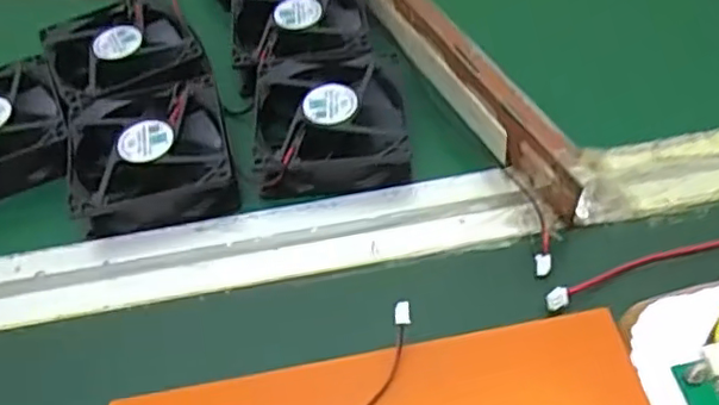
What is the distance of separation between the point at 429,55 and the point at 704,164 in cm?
15.3

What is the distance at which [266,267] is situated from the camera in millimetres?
339

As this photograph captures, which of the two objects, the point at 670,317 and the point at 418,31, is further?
the point at 418,31

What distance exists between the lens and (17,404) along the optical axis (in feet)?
1.317

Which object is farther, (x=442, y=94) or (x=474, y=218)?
(x=442, y=94)

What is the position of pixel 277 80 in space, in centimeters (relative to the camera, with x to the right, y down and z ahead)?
(-4.4, -6.6, 39.0)

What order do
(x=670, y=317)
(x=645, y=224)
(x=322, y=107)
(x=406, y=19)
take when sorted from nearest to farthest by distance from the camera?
(x=670, y=317), (x=645, y=224), (x=322, y=107), (x=406, y=19)

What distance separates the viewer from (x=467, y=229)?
0.344 m

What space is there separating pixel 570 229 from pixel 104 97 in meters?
0.257

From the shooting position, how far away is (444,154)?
395mm

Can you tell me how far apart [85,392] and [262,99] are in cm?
20.1

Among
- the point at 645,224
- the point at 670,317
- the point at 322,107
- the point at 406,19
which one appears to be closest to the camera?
the point at 670,317

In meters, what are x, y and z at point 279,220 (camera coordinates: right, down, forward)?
(-0.040, 0.009, 0.354)

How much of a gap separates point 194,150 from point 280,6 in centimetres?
11.4

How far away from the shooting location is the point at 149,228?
35.9cm

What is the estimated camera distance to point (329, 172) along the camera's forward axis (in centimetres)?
35.6

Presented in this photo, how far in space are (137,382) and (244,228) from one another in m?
0.144

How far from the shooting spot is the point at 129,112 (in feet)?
1.279

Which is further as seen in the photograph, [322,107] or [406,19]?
[406,19]

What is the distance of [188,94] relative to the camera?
1.273 ft

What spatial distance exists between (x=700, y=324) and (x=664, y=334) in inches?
0.57

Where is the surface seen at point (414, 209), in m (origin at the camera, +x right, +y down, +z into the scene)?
(0.027, 0.003, 0.355)

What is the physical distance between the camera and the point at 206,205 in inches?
14.24
